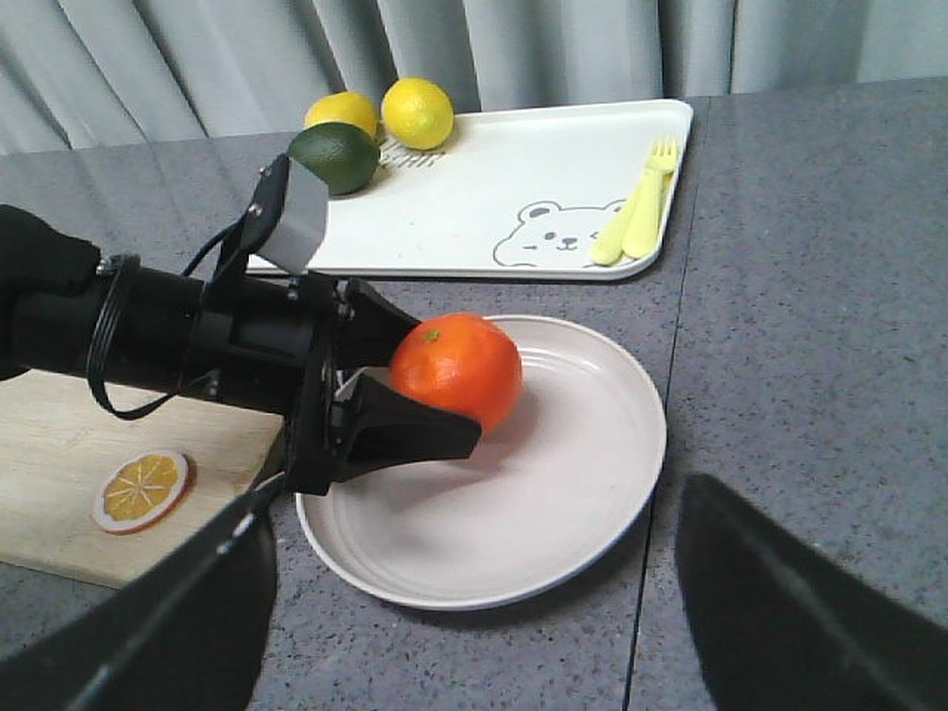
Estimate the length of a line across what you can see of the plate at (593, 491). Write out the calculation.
Real size ≈ 18.3 cm
Opposite edges: (373, 596), (632, 357)
Size in the image = √((632 - 373)² + (596 - 357)²) = 352 px
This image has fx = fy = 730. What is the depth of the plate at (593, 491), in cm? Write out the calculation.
Depth = focal length · real size / size in the image = 730 · 18.3 / 352 = 38.0 cm
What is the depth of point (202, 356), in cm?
32.2
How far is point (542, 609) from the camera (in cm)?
33.0
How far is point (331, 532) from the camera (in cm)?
36.6
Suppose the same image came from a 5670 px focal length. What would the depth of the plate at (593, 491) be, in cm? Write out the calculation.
Depth = focal length · real size / size in the image = 5670 · 18.3 / 352 = 294.8 cm
